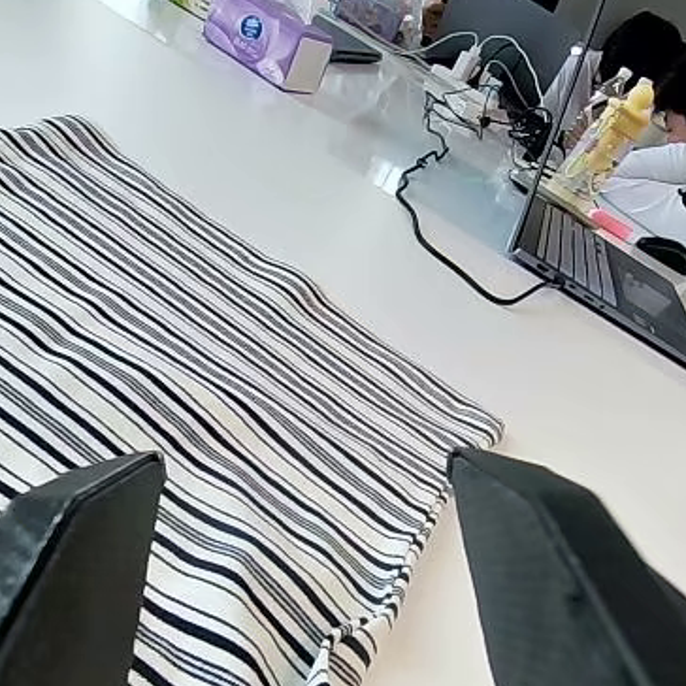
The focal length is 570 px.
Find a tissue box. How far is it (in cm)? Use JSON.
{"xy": [251, 27], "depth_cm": 66.5}
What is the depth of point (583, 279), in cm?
62.3
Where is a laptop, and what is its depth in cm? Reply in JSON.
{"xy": [620, 302], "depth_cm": 63.3}
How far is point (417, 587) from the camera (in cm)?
21.8
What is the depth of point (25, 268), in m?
0.24
